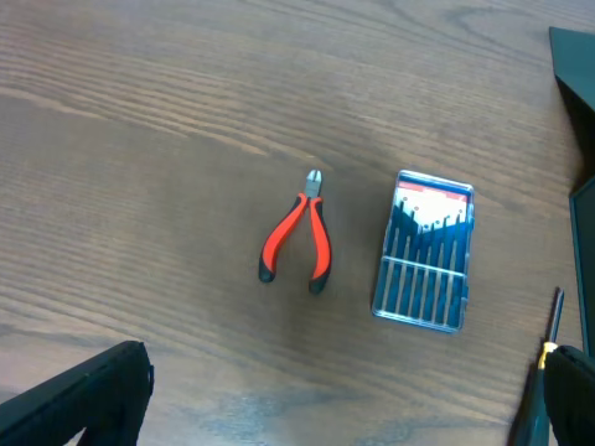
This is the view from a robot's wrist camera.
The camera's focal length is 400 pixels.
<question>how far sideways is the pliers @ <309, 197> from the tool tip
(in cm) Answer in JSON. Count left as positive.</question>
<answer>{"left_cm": 3.4}</answer>
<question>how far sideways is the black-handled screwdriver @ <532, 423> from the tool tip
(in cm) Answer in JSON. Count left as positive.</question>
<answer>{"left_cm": -13.3}</answer>
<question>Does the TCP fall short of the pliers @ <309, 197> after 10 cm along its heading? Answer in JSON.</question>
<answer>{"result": true}</answer>
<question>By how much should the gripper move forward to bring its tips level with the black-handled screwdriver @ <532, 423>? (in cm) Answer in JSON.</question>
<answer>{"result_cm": 12.5}</answer>
